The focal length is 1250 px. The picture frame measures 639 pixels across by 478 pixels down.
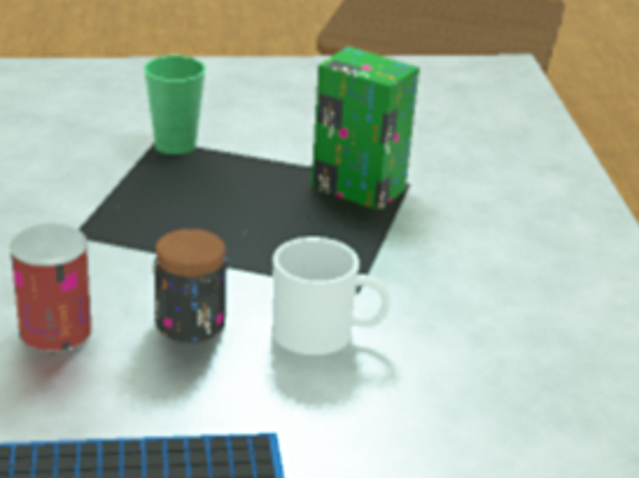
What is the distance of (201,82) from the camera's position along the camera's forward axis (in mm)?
1551

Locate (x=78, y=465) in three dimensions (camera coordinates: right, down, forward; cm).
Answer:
(-20.9, 19.5, 105.8)

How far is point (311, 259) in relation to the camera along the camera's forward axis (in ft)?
4.183

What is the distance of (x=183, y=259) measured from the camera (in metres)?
1.198

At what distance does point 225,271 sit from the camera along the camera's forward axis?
1222mm

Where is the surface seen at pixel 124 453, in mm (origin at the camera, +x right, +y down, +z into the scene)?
(-170, 187, 1072)

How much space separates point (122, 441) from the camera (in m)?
1.088

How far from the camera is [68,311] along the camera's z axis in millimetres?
1194

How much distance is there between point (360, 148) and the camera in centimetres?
146.8

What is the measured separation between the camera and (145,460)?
106.4 centimetres

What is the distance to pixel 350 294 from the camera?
1227 millimetres
